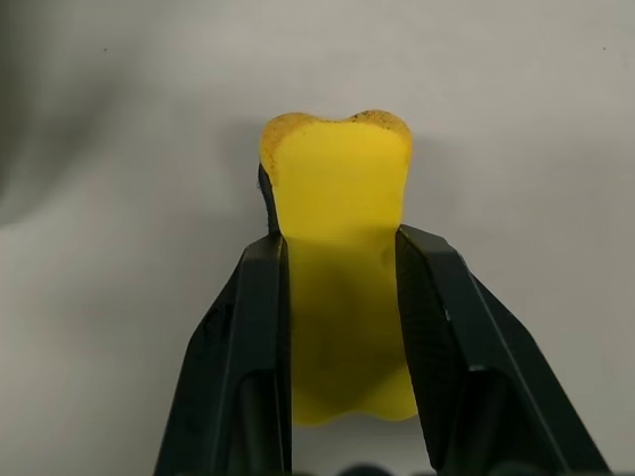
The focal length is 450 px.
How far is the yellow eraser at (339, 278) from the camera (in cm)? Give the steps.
Actual size ≈ 6.1 cm
Edge pixels: (335, 121), (344, 413)
Size in pixels = √((344 − 335)² + (413 − 121)²) = 292 px
Distance = focal length × actual size / size in pixels = 450 × 6.1 / 292 = 9.4 cm
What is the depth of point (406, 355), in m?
0.09
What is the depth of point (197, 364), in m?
0.06
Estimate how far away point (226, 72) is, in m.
0.13
